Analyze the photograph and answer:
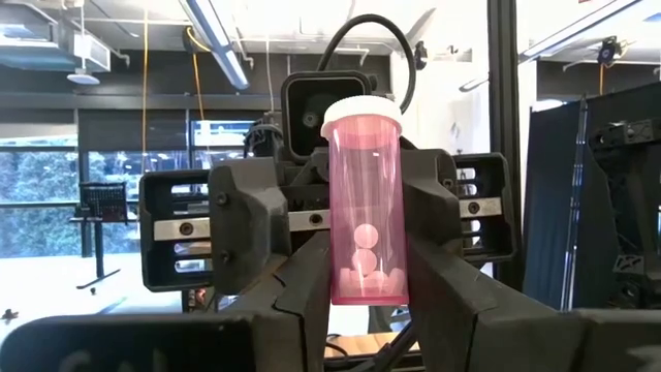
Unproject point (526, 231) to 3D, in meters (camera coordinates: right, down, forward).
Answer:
(1.782, 0.397, 3.081)

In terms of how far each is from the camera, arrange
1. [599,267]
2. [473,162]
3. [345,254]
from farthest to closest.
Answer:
[599,267] > [473,162] > [345,254]

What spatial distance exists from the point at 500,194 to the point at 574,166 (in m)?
2.962

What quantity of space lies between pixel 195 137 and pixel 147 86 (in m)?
0.857

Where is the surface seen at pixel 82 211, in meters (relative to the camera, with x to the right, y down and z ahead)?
(-2.712, 0.239, 3.564)

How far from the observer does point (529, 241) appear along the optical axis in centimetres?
305.1

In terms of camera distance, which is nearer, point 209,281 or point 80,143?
point 209,281

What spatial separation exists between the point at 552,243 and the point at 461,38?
298.0cm

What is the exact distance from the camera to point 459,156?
0.603 feet

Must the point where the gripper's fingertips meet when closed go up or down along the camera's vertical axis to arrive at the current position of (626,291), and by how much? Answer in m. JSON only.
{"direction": "down", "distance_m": 0.158}

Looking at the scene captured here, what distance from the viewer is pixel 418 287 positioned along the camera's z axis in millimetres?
86

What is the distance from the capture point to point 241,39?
4.206m

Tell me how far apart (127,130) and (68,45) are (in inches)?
39.86

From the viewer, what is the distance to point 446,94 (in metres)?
4.621

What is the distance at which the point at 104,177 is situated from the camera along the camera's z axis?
12.995 feet

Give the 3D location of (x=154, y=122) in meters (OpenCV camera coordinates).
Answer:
(-2.220, -0.824, 4.110)

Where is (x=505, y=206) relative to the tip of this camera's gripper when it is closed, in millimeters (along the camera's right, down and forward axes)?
(81, -10, 68)

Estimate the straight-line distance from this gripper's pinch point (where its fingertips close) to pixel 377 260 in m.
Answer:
0.016

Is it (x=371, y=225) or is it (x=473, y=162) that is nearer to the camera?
(x=371, y=225)

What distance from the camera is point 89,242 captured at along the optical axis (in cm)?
378.5

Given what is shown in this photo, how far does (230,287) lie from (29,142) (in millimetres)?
5125

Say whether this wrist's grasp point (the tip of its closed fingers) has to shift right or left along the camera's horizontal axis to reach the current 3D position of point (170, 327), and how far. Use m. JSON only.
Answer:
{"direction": "left", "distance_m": 0.028}

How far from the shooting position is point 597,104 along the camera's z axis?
2.454 m

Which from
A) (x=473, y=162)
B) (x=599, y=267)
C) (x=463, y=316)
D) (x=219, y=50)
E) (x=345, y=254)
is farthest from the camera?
(x=219, y=50)

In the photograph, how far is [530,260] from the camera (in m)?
3.018

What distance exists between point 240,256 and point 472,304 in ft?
0.358

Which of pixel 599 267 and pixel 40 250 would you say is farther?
pixel 40 250
